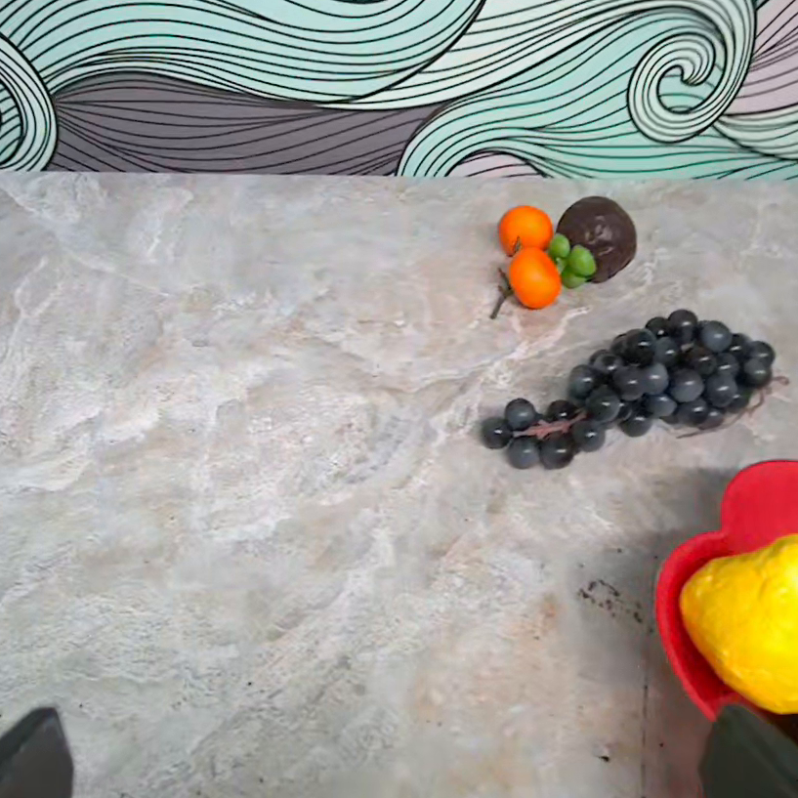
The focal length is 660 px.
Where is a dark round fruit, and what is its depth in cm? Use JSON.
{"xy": [599, 236], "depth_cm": 48.9}
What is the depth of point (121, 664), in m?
0.294
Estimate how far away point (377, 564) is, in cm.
33.7
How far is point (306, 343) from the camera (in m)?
0.456
